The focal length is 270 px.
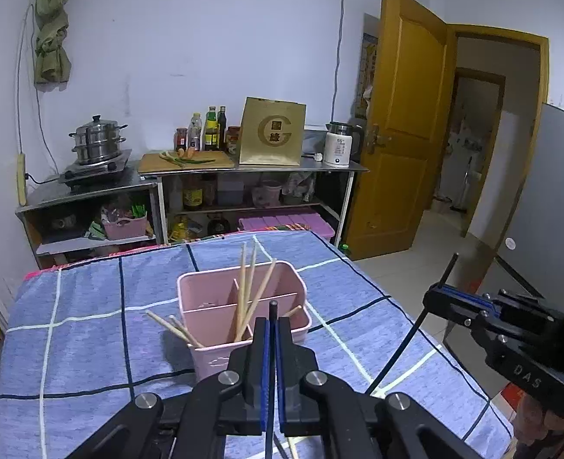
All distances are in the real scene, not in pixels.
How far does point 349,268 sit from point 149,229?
38.08 inches

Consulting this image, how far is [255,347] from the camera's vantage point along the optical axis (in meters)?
0.09

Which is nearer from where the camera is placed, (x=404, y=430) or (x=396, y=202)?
(x=404, y=430)

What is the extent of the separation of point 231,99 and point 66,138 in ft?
3.38

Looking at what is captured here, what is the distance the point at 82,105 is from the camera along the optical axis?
3.556 ft

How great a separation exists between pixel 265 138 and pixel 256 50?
689 millimetres

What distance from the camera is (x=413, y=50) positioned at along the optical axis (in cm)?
125.3

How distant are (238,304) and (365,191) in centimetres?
148.4

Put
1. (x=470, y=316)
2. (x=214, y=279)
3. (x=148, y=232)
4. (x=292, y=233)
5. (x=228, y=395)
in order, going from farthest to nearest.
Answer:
(x=148, y=232)
(x=292, y=233)
(x=214, y=279)
(x=470, y=316)
(x=228, y=395)

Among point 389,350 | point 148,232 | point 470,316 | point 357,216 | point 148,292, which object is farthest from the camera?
point 357,216

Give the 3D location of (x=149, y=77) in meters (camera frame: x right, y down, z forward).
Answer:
(-0.735, -0.886, 1.195)

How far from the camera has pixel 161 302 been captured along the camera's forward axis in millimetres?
435

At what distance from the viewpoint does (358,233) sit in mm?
1766

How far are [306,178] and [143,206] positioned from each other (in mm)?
1010

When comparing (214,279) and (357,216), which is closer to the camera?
(214,279)

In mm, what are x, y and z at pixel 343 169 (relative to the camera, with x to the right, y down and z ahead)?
(322, -319, 1363)

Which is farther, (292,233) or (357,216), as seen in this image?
(357,216)

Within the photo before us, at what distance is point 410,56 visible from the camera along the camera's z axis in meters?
1.27

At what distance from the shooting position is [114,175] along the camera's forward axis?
3.234 feet

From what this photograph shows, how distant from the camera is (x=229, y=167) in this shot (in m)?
1.16

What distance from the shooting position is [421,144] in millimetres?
1660

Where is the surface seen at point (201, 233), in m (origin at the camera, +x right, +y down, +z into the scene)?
(-0.510, 0.023, 1.640)

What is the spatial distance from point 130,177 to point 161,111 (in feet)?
1.67
